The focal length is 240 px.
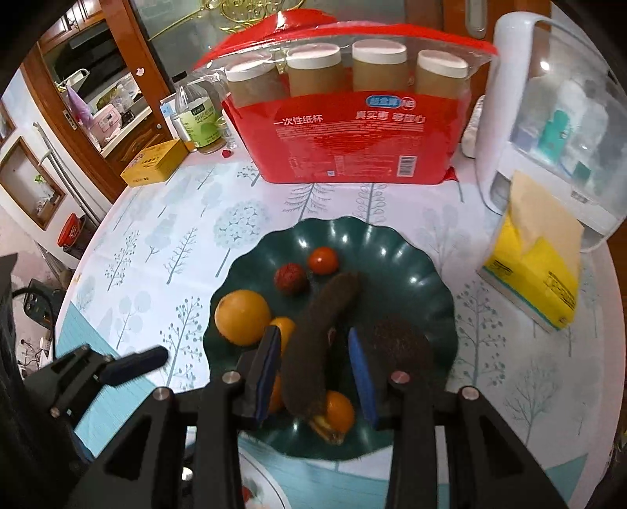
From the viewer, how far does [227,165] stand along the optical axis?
394mm

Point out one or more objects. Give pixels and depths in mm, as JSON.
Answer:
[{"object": "green plate", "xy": [411, 274], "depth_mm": 223}, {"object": "dark banana", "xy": [318, 337], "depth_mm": 183}]

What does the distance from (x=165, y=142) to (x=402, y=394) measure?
2.091ft

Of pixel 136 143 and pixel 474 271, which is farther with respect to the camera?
pixel 136 143

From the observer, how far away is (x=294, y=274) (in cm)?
23.0

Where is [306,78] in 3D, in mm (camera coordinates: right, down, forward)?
(-8, -185, 178)

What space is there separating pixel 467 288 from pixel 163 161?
0.58 meters

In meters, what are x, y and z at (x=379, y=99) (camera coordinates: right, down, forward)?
(0.064, -0.168, 0.187)

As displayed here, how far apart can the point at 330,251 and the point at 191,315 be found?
0.18 metres

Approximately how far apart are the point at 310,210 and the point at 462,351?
244 millimetres

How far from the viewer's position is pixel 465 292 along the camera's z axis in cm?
21.9

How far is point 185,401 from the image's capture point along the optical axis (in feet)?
0.21

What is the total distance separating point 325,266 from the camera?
0.24 metres

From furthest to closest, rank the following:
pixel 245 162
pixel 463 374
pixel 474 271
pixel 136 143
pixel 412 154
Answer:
pixel 136 143 → pixel 245 162 → pixel 412 154 → pixel 474 271 → pixel 463 374

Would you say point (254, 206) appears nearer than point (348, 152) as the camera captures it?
No

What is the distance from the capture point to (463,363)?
187 mm

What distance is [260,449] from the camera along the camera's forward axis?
0.588 ft

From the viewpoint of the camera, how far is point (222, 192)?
1.169 feet
